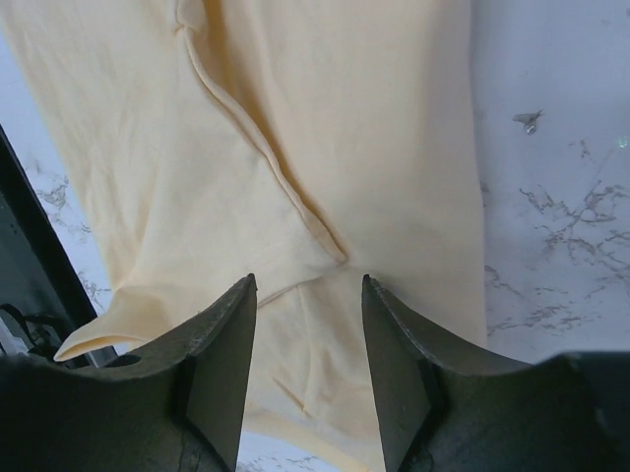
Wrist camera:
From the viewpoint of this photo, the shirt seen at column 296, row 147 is 155 millimetres away.
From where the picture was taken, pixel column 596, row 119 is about 119 millimetres away.
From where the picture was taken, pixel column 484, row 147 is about 136 millimetres away.
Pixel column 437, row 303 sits 160 millimetres from the camera.
